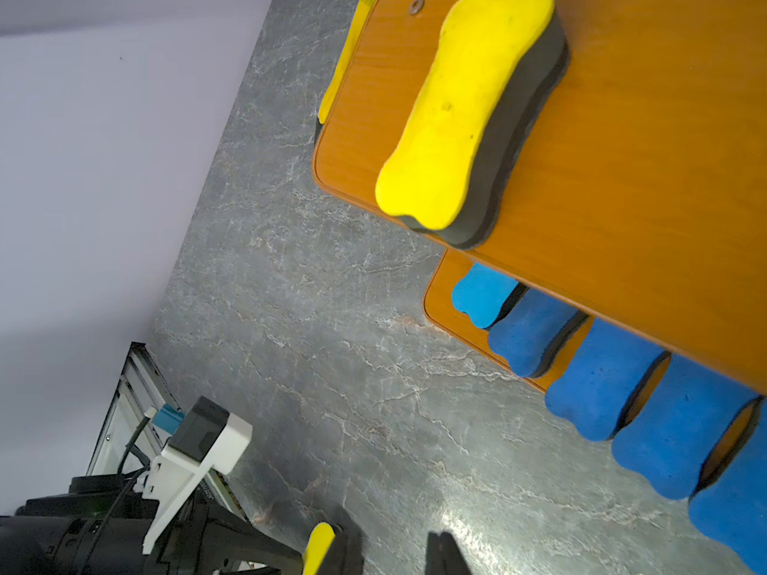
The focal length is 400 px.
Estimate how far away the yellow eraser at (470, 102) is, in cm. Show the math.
Physical span ≈ 3.6 cm
Opposite edges: (423, 83), (527, 127)
Apparent span = √((527 - 423)² + (127 - 83)²) = 113 px
Depth = focal length · physical span / apparent span = 400 · 3.6 / 113 = 12.7 cm
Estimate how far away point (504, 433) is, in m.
0.262
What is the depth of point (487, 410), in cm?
27.1
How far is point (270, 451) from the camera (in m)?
0.399
